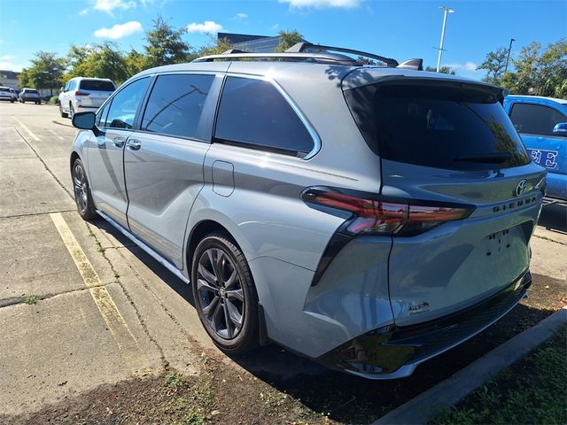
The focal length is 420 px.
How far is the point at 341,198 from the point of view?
2.05m

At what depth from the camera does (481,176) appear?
2236 millimetres

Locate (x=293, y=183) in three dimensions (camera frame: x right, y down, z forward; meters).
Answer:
(0.05, -0.16, 2.26)

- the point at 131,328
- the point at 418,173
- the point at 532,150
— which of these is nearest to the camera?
the point at 418,173

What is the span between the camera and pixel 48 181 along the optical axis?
7555 millimetres

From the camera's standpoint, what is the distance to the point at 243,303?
2627 mm

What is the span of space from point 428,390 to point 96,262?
132 inches

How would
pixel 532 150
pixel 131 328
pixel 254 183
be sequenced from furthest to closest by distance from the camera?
pixel 532 150 > pixel 131 328 > pixel 254 183

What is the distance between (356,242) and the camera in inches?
78.4

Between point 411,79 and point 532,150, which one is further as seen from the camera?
point 532,150

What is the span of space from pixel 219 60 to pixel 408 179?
208 centimetres

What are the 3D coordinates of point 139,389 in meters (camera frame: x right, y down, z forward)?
(-0.87, 1.07, 2.54)

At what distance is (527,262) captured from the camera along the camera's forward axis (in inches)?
113

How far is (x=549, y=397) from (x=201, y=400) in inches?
80.7

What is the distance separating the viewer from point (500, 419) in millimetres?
2277

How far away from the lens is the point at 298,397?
8.32 ft

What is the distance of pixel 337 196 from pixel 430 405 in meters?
1.32

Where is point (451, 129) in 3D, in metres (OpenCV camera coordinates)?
(0.93, -0.46, 2.33)

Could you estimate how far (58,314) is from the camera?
3289 mm

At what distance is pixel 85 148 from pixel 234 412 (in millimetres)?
3853

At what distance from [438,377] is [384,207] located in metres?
1.46

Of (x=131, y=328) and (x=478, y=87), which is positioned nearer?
(x=478, y=87)

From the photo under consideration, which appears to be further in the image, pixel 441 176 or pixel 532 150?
pixel 532 150
